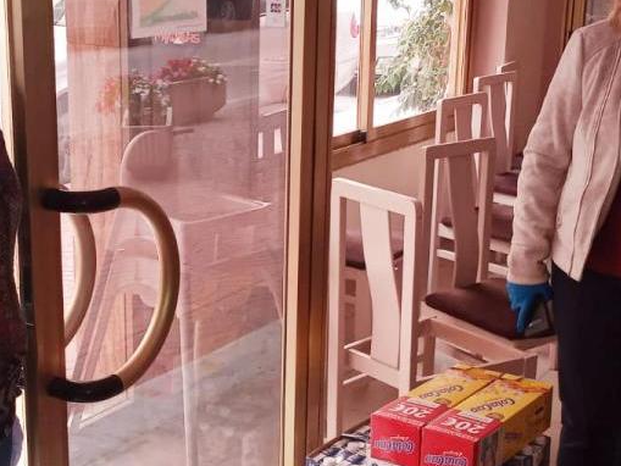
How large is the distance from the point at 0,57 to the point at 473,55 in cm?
414

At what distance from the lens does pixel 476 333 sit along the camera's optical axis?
3.29 m

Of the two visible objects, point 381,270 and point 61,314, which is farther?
point 381,270

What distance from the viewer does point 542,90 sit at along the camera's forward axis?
5984mm

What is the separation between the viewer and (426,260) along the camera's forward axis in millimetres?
3678

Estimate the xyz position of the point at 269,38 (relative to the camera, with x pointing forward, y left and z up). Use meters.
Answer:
(2.22, 0.08, 0.37)

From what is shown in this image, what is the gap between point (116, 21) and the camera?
6.14ft

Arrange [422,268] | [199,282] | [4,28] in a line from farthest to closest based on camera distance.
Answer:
[422,268], [199,282], [4,28]

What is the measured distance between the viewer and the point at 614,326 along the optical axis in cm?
237

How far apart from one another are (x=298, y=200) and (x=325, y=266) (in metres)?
0.17

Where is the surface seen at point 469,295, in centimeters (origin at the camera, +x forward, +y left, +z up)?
(339, -46, -18)

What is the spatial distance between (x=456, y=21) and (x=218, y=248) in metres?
3.38

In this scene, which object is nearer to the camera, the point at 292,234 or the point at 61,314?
the point at 61,314

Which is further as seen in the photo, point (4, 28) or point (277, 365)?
point (277, 365)

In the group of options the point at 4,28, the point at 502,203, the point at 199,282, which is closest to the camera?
the point at 4,28

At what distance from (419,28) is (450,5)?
35 cm

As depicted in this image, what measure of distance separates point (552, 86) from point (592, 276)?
410mm

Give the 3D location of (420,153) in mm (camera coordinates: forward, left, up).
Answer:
(5022, -468, 340)

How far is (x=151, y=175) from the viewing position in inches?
81.4

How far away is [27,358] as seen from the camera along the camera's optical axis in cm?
163

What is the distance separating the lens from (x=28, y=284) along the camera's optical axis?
1619 millimetres

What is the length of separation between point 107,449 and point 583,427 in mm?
1053

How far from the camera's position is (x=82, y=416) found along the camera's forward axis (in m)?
1.91
